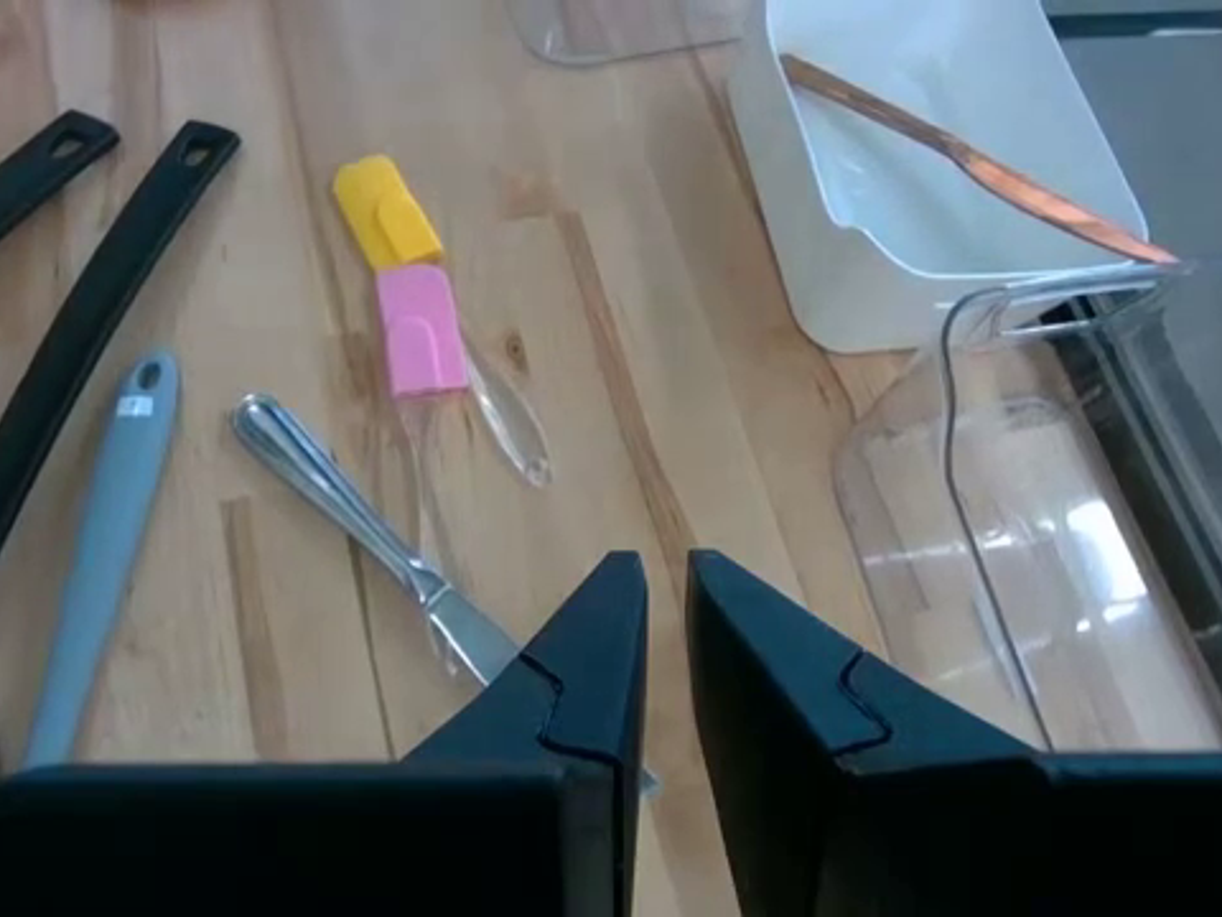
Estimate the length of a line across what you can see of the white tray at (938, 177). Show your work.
True span ≈ 15.1 cm
Opposite edges: (762, 202), (1073, 75)
Apparent span = sqrt((1073 - 762)^2 + (202 - 75)^2) = 336 px
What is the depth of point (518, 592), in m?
0.325
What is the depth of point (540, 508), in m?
0.340
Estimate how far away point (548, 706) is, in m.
0.066
